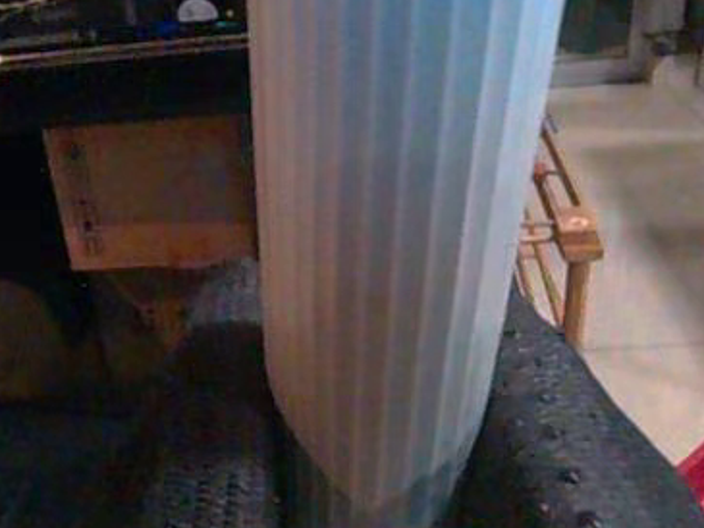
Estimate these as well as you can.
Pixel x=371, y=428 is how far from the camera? Roughly 6.7 cm
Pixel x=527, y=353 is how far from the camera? Roughly 7.9 cm
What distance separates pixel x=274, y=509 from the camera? Roughly 6.7 cm
